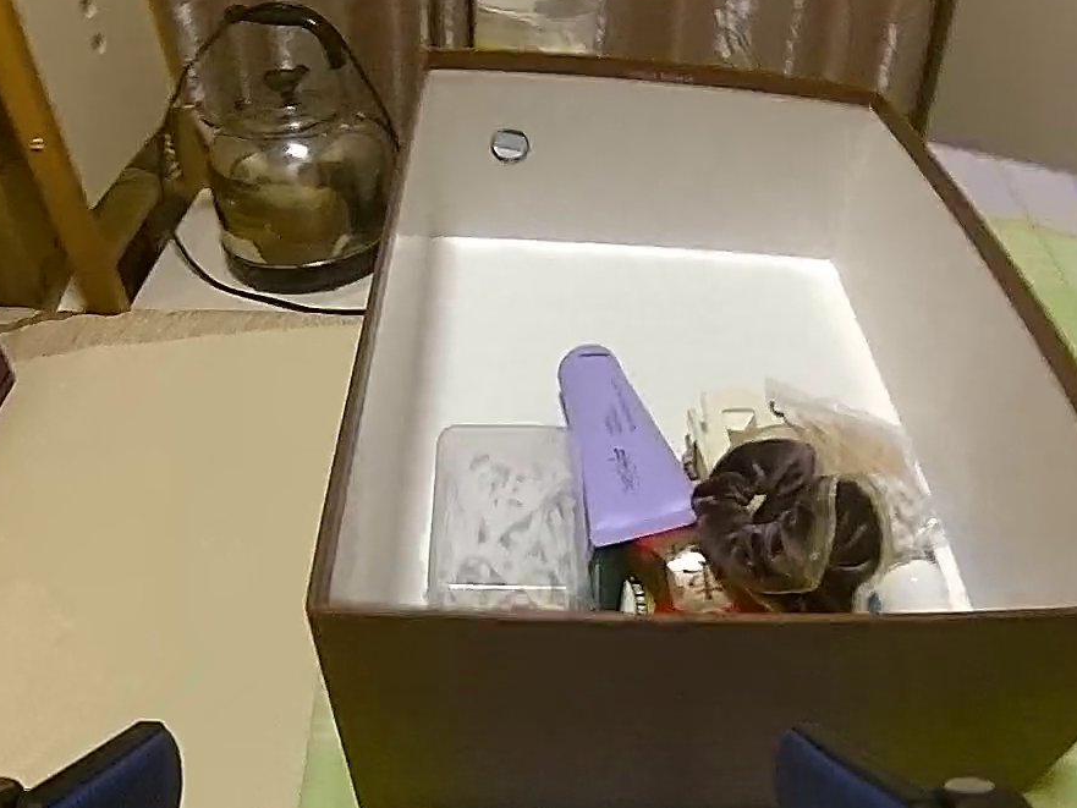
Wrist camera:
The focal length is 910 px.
A tool is carried from the kettle straight over to the dark velvet scrunchie. Does it head right or left in the picture? Answer: right
The dark velvet scrunchie would linger in the frame longest under a pan in which direction, left or right? Answer: right
Which way should the kettle slide to get farther from the centre of the photo, left or right? Answer: left
Does the dark velvet scrunchie fail to be farther from the camera than the kettle? Answer: yes
Were the photo printed and hung upside down on a wall, which of the purple tube or the kettle would be seen nearer the floor? Answer: the kettle
